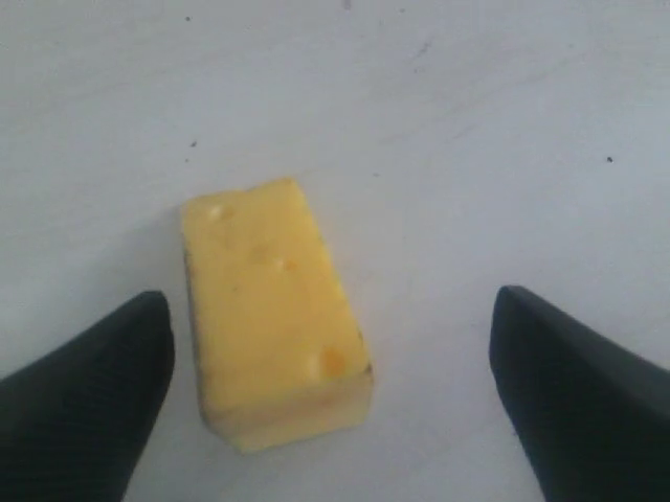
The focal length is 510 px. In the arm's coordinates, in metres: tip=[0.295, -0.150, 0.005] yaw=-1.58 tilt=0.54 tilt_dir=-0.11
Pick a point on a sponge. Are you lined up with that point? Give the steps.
Sponge: pixel (274, 314)
Spot straight below the gripper: (340, 365)
Offset right in the picture ≈ -0.014 m
Offset up in the picture ≈ 0.011 m
Picture right, in the arm's axes = (cos(yaw), sin(yaw)) = (cos(-1.58), sin(-1.58)) = (-0.009, -1.000)
Picture up, in the arm's axes = (-sin(yaw), cos(yaw)) = (1.000, -0.009)
Move = offset right × picture right + offset up × picture up = -0.014 × (-0.009, -1.000) + 0.011 × (1.000, -0.009) = (0.011, 0.014) m
New position = tip + move = (0.295, -0.150) + (0.011, 0.014) = (0.306, -0.136) m
Distance to move = √(0.011² + 0.014²) = 0.018 m
Lined up (within 0.02 m)? 0.018 < 0.02, so yes
